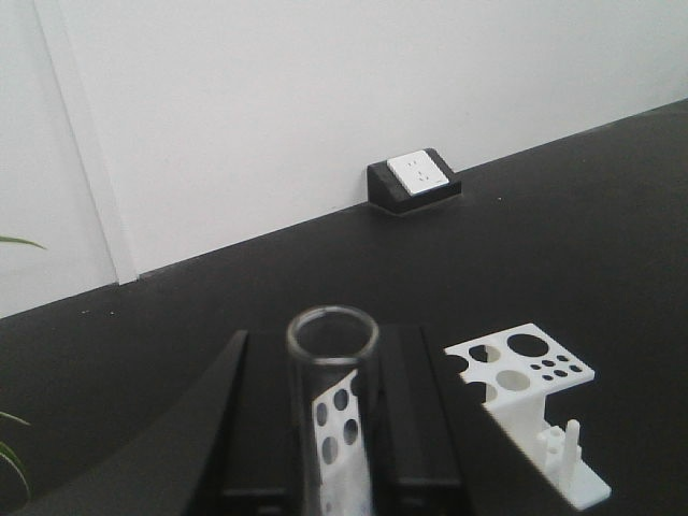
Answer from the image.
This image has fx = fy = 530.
> Is the spot at pixel 387,77 out past 40 cm from the camera?
A: Yes
B: No
A: Yes
> What depth would a depth sensor at the camera report for the spot at pixel 525,126?
A: 72.0 cm
B: 45.8 cm
C: 178.5 cm
D: 113.4 cm
D: 113.4 cm
> does the spot at pixel 52,382 sit further than 130 cm away from the lens
A: No
B: Yes
A: No
> What's nearer the camera in this picture, the spot at pixel 605,184 or the spot at pixel 565,253?
A: the spot at pixel 605,184
B: the spot at pixel 565,253
B: the spot at pixel 565,253
> How far off is the spot at pixel 620,96 from whoever took this picture?
A: 271.1 cm
B: 128.0 cm
C: 186.3 cm
D: 394.4 cm
B: 128.0 cm
> How far would I have to move to get from the spot at pixel 605,184 to the spot at pixel 337,304 in a straight line?
A: 87.9 cm
B: 133.6 cm
C: 57.8 cm
C: 57.8 cm
> What's the depth to the spot at pixel 337,304?
A: 42.3 cm
B: 66.8 cm
B: 66.8 cm
